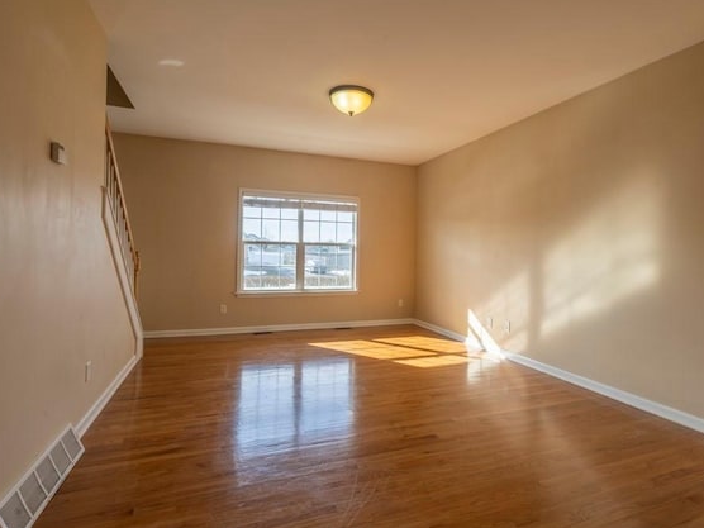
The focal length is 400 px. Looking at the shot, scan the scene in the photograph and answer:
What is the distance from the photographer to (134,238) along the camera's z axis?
17.7 ft

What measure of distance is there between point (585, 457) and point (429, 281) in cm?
415

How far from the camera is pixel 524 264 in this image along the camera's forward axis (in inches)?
170

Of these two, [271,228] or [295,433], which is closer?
[295,433]

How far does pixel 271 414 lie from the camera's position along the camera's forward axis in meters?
2.94

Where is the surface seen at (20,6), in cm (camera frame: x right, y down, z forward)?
(-144, -112, 180)

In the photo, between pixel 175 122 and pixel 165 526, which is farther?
pixel 175 122

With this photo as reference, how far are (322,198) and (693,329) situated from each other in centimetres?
477

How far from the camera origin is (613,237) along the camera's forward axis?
3.30m

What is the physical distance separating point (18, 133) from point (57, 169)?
0.46m

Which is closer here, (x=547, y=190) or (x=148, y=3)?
(x=148, y=3)

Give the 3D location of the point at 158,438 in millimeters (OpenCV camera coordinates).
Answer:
(-1203, 1094, 2537)

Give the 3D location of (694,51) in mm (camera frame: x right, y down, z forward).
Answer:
(2429, -1507, 2717)

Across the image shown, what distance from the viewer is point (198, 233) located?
567 cm

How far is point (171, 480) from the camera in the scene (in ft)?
6.79

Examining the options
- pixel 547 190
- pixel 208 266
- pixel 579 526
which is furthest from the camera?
pixel 208 266

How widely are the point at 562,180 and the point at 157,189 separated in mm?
4986

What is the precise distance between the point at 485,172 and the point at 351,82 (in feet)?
7.42

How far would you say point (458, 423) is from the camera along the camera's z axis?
2.77 meters

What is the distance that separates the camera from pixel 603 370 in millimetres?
3393

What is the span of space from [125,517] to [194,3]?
112 inches

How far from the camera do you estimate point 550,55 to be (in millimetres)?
2955

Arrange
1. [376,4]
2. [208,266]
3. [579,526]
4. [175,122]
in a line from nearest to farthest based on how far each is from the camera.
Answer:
[579,526] → [376,4] → [175,122] → [208,266]
